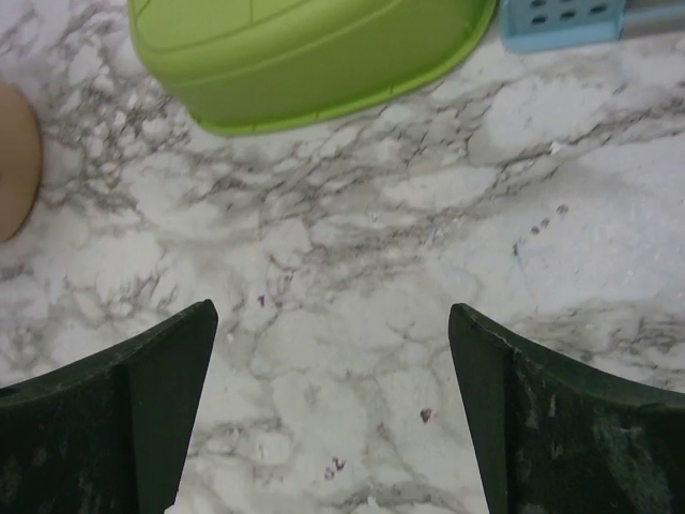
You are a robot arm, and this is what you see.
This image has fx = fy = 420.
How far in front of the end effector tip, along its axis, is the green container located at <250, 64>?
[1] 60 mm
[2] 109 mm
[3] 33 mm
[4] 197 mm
4

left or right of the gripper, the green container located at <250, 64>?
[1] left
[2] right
1

